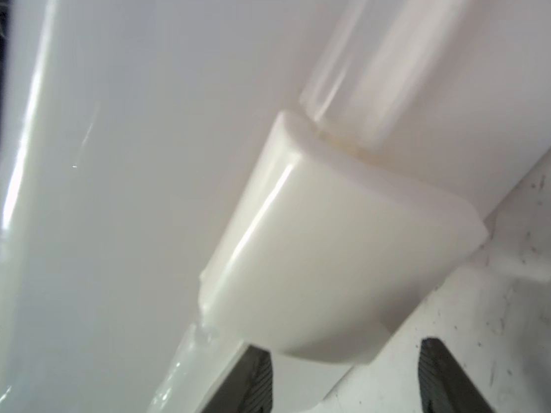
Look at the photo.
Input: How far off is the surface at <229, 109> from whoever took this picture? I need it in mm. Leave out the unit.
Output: 64
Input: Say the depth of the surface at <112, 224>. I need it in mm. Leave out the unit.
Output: 84
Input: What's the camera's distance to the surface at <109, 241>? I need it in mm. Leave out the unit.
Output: 87
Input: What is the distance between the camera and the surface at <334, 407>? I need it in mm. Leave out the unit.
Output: 165
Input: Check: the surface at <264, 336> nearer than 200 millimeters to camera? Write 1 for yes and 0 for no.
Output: 1
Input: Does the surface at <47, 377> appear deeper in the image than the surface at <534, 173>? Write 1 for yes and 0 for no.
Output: 1
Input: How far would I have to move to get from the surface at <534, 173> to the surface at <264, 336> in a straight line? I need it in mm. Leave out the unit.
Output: 92
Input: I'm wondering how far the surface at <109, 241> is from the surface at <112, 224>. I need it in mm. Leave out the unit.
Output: 5
